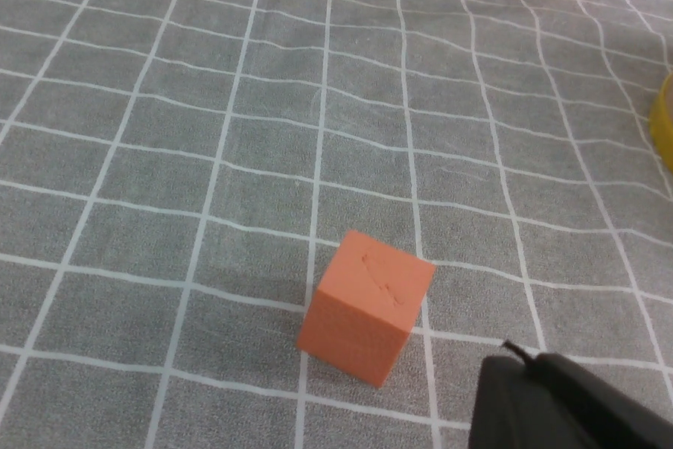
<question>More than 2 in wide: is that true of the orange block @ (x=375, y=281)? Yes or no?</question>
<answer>no</answer>
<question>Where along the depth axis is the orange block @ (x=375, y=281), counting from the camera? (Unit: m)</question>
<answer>The estimated depth of the orange block @ (x=375, y=281) from the camera is 0.244 m.</answer>
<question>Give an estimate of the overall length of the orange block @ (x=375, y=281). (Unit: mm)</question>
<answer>The longest measurement of the orange block @ (x=375, y=281) is around 50 mm.</answer>
